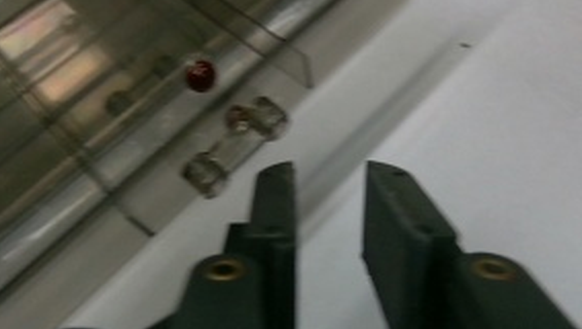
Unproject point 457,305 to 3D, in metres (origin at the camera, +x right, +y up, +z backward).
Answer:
(0.026, -0.022, -0.068)

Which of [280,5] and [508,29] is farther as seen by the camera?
[280,5]

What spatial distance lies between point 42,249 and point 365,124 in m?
0.141

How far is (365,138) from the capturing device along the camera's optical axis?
18.3cm

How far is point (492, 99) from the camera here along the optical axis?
181 millimetres

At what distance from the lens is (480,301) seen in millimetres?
61

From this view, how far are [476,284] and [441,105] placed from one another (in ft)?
0.432

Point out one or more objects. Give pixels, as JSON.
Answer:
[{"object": "small red bead", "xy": [200, 75]}, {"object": "clear drawer handle", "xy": [233, 142]}]

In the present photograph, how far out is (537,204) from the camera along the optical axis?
0.156m

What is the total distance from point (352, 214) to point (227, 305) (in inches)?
4.25

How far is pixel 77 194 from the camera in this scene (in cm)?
19.2

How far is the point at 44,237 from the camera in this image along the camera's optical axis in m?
0.185

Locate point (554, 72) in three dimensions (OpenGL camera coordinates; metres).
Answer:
(0.108, 0.038, -0.182)

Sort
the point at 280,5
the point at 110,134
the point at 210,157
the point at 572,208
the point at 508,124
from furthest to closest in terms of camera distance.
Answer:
1. the point at 280,5
2. the point at 110,134
3. the point at 508,124
4. the point at 572,208
5. the point at 210,157

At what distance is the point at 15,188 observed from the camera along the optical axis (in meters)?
0.189

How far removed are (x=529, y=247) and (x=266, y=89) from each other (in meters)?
0.102

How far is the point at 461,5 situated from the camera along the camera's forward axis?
0.211 m

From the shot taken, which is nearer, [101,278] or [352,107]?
[101,278]
